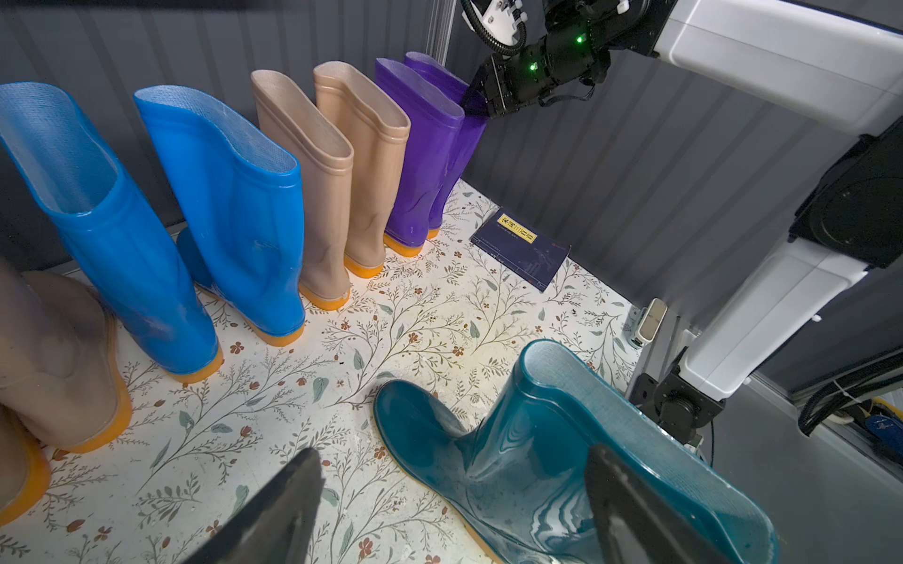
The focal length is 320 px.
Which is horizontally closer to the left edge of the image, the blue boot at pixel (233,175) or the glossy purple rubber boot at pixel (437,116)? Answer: the blue boot
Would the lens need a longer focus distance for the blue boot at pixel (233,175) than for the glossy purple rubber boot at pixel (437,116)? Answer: no
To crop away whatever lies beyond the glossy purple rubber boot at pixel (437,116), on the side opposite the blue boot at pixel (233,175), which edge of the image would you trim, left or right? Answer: right
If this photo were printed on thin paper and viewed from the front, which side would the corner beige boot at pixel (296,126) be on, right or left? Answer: left
